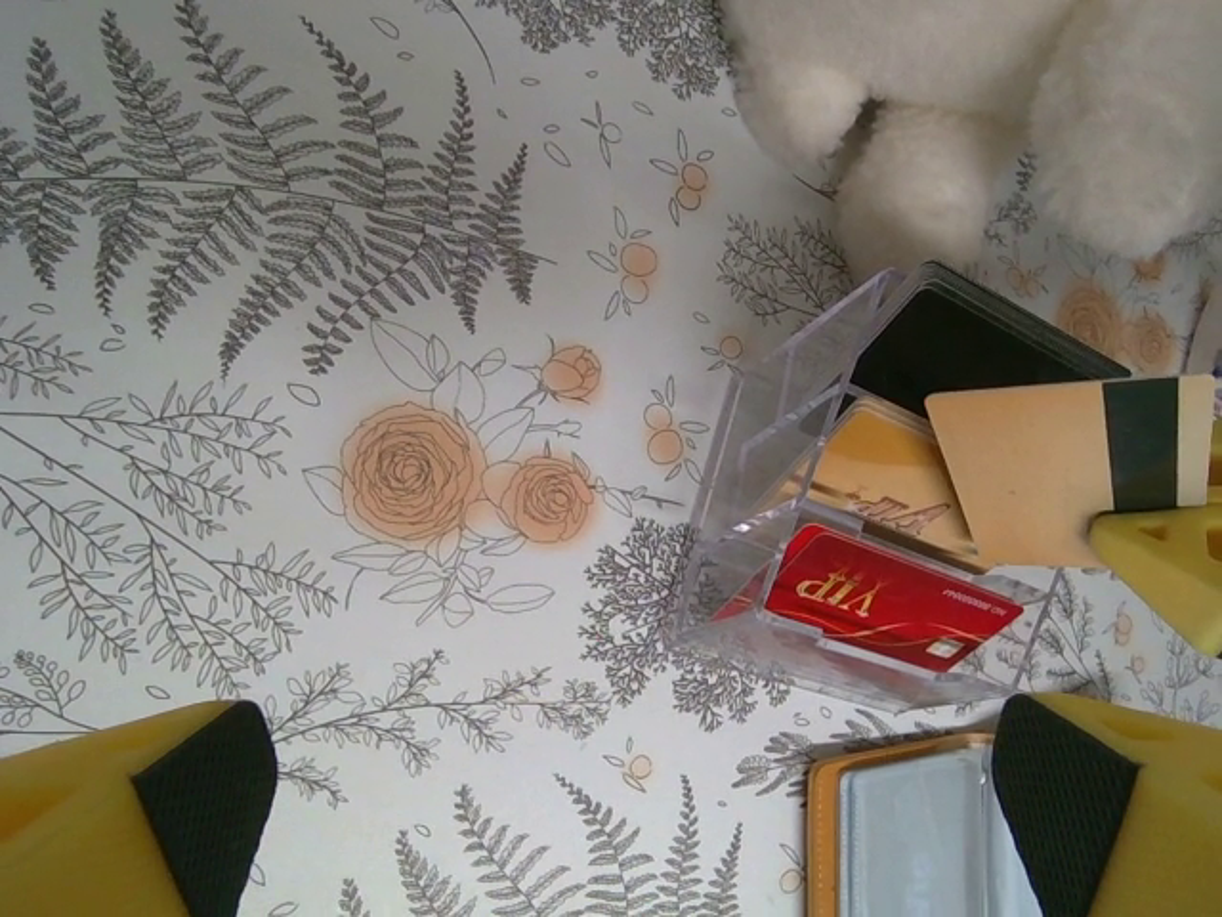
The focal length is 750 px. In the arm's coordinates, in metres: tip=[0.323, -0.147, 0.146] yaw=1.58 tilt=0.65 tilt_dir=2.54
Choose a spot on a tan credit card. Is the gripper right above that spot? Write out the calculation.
Tan credit card: at (1047, 459)
Where the gripper would land: (445, 611)
Gap right in the image ≈ 0.133 m
Gap up in the image ≈ 0.039 m
Image right, in the arm's axes = (cos(yaw), sin(yaw)) = (cos(1.58), sin(1.58)) = (-0.009, 1.000)
Image up, in the arm's axes = (-sin(yaw), cos(yaw)) = (-1.000, -0.009)
Move = gap right × image right + gap up × image up = 0.133 × (-0.009, 1.000) + 0.039 × (-1.000, -0.009) = (-0.040, 0.133) m
New position = tip + move = (0.323, -0.147) + (-0.040, 0.133) = (0.283, -0.014) m
Distance to move = √((-0.040)² + 0.133²) = 0.139 m
Lined up (within 0.02 m)? 0.139 ≥ 0.02, so no
